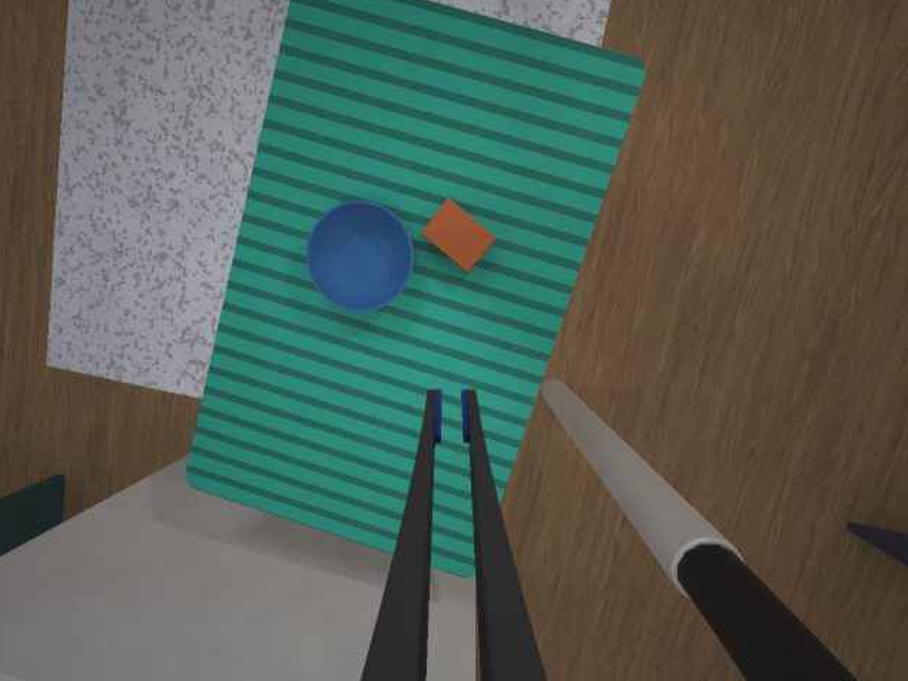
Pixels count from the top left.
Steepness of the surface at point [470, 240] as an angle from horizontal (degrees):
0
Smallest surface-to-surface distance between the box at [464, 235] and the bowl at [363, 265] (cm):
1.5
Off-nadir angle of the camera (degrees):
7
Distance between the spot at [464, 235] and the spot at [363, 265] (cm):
13.8
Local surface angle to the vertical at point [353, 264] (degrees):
90
